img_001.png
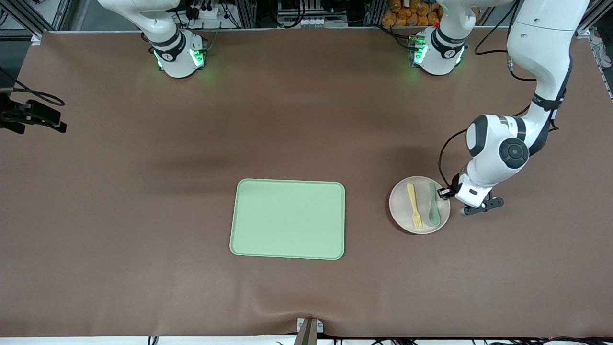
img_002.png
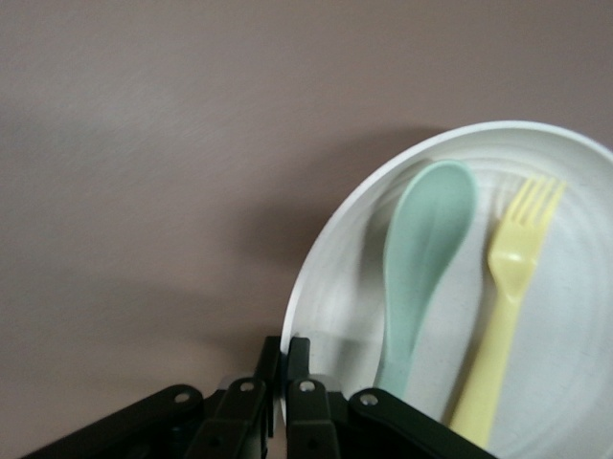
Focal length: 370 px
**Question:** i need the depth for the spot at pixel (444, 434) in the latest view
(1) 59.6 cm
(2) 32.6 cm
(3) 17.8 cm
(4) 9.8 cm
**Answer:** (4)

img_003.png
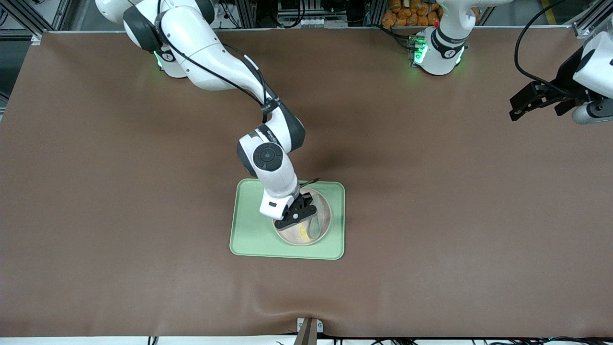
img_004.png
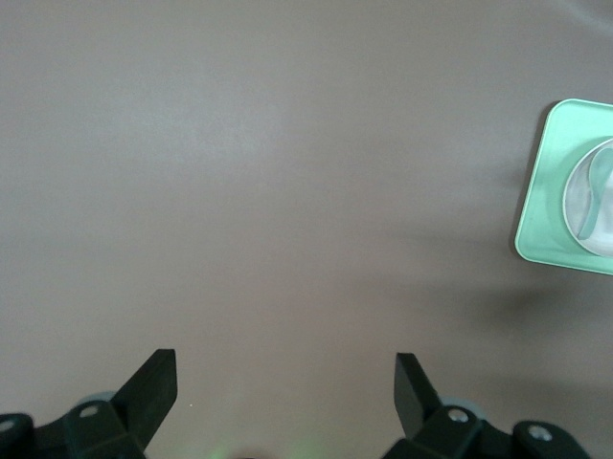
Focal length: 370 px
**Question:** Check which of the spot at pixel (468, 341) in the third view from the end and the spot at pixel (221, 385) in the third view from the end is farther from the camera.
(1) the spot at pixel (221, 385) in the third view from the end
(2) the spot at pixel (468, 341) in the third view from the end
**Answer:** (2)

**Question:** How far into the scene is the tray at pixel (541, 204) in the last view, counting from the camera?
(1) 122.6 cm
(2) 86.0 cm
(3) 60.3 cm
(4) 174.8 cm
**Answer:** (3)

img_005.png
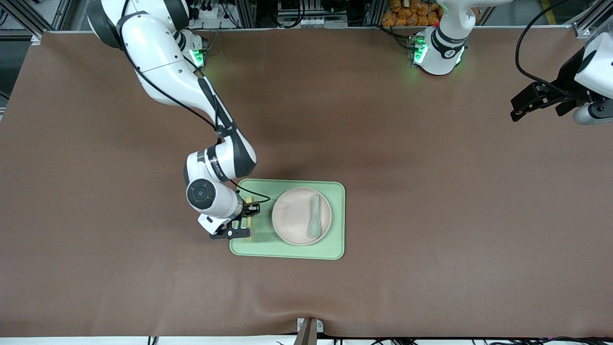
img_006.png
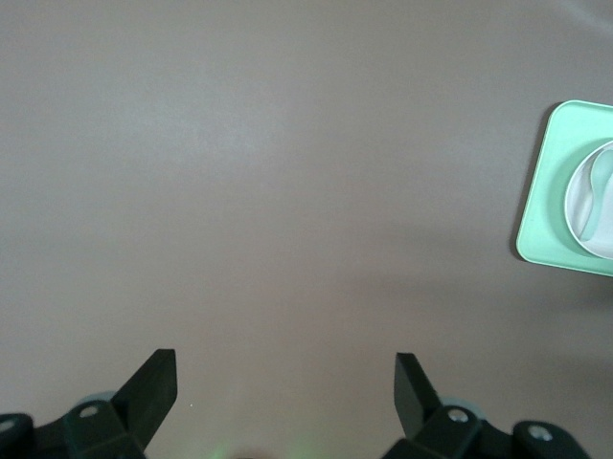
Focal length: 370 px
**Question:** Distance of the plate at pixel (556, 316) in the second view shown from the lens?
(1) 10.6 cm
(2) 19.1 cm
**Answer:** (2)

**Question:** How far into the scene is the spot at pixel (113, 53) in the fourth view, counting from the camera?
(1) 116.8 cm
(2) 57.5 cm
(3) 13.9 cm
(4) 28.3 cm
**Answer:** (2)

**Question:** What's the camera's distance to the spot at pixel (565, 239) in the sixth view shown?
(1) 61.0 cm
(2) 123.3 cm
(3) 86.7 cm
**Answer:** (1)

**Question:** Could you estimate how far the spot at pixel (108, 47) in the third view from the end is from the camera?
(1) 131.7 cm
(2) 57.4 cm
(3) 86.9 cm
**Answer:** (2)

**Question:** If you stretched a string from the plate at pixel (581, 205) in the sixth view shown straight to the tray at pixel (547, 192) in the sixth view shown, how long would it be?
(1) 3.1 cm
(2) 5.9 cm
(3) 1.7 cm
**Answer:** (2)

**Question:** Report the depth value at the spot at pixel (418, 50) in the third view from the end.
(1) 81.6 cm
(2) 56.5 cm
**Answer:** (2)

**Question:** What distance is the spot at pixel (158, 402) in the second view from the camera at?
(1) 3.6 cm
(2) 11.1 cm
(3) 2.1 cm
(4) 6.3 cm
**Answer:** (2)

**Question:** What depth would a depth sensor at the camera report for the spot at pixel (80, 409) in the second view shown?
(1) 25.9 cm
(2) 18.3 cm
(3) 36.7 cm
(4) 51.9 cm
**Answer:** (2)

